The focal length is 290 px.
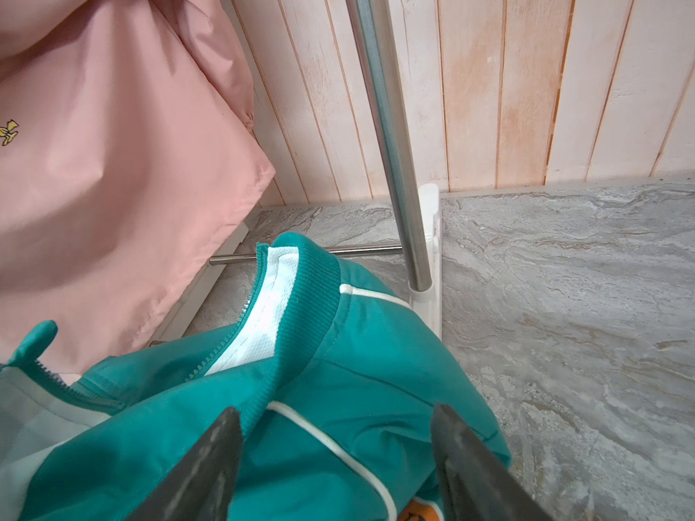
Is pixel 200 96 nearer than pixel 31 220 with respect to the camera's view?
No

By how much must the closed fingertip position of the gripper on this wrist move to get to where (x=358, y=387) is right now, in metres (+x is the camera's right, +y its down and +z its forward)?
(0.007, 0.010, 0.051)

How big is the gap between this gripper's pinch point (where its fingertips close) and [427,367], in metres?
0.071

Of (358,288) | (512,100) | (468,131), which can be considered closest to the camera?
(358,288)

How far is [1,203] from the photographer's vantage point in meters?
0.237

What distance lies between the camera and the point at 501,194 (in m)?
0.449

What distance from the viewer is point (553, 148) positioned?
1.355ft

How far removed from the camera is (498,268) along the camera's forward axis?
1.174ft

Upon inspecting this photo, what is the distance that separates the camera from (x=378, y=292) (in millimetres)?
163

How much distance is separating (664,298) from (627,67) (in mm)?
246

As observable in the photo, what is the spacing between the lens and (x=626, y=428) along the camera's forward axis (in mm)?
233

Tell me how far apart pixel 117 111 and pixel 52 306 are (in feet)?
0.630

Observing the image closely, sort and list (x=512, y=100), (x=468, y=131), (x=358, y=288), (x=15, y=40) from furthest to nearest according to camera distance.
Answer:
1. (x=468, y=131)
2. (x=512, y=100)
3. (x=15, y=40)
4. (x=358, y=288)

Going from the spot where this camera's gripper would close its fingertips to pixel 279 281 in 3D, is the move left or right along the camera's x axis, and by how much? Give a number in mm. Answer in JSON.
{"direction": "left", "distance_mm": 36}

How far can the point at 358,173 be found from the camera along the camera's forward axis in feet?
1.757

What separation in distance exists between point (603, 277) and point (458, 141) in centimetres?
25.0

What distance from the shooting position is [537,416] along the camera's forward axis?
25.2cm

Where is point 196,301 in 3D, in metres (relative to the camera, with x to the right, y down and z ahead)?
(-0.245, 0.062, 0.465)

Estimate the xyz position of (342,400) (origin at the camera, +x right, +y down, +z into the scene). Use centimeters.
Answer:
(-0.3, 6.4, 14.4)

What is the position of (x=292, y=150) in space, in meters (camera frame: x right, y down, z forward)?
(-0.105, -0.194, 0.548)

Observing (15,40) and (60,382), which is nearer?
(60,382)

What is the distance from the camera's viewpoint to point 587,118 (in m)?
0.380

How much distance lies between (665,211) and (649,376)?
208 mm

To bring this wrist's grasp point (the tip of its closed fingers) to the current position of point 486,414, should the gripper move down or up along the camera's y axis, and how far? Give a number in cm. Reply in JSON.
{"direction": "down", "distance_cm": 2.7}

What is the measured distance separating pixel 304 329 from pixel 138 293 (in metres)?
0.295

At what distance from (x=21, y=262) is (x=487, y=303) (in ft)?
1.505

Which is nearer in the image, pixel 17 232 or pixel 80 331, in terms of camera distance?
pixel 17 232
